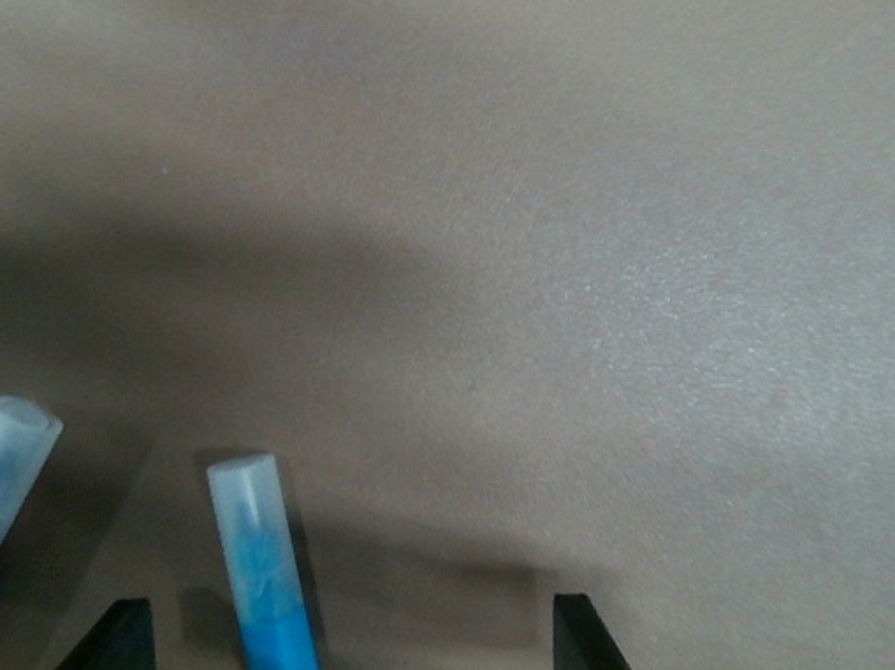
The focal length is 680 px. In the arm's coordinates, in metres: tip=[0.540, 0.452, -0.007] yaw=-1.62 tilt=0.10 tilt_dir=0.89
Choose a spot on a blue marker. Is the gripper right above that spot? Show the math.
Blue marker: at (250, 516)
Spot straight below the gripper: (353, 609)
Gap right in the picture ≈ -0.020 m
Gap up in the picture ≈ 0.026 m
Picture right, in the arm's axes = (cos(yaw), sin(yaw)) = (cos(-1.62), sin(-1.62)) = (-0.049, -0.999)
Picture up, in the arm's axes = (-sin(yaw), cos(yaw)) = (0.999, -0.049)
Move = gap right × picture right + gap up × picture up = -0.020 × (-0.049, -0.999) + 0.026 × (0.999, -0.049) = (0.027, 0.019) m
Goal = tip + move = (0.540, 0.452) + (0.027, 0.019) = (0.567, 0.471) m
Length of the move = √(0.027² + 0.019²) = 0.033 m
Lined up (within 0.02 m)? 0.033 ≥ 0.02, so no
